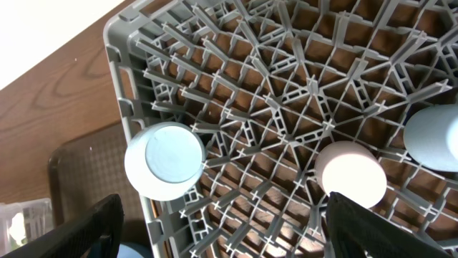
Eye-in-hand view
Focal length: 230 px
how far ahead of the gripper tips is the light-blue cup along its axis
(Unit: millimetres) Just the number.
=> 138
Sideways distance, fingertips to the light-blue cup in millimetres?
=> 203 right
